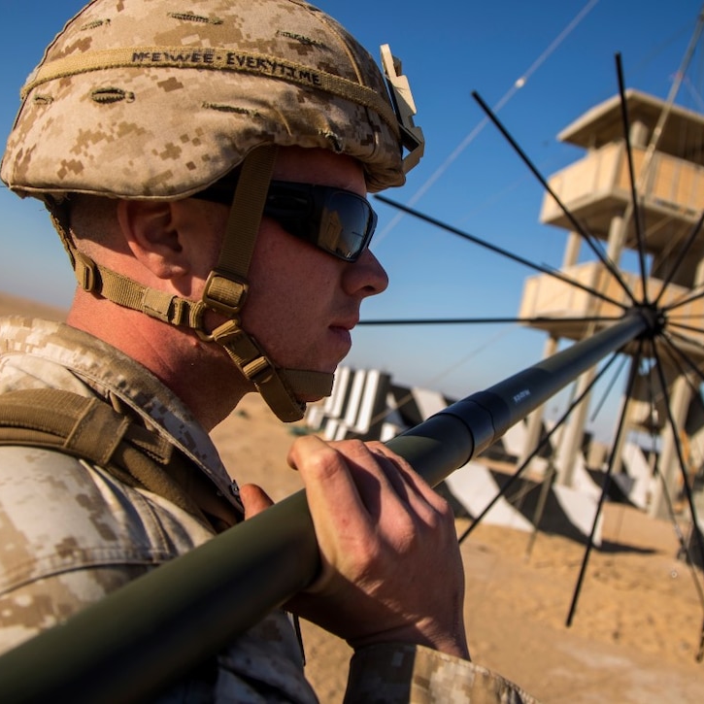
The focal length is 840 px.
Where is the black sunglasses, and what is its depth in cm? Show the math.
Location: (312, 215)
Edge pixels: (191, 195), (373, 231)
Size in pixels = √((373 − 191)² + (231 − 195)²) = 186 px
Physical size ≈ 13.3 cm
Depth = focal length × physical size / size in pixels = 840 × 13.3 / 186 = 60.1 cm
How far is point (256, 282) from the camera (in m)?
0.590
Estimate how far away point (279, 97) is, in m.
0.576
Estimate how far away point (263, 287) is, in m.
0.592
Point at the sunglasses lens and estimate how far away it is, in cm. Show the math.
Location: (344, 224)
Edge pixels: (344, 190), (345, 259)
Size in pixels = √((345 − 344)² + (259 − 190)²) = 69 px
Physical size ≈ 5.0 cm
Depth = focal length × physical size / size in pixels = 840 × 5.0 / 69 = 60.9 cm
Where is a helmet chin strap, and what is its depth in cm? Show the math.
Location: (217, 294)
Edge pixels: (50, 201), (310, 395)
Size in pixels = √((310 − 50)² + (395 − 201)²) = 324 px
Physical size ≈ 22.5 cm
Depth = focal length × physical size / size in pixels = 840 × 22.5 / 324 = 58.3 cm
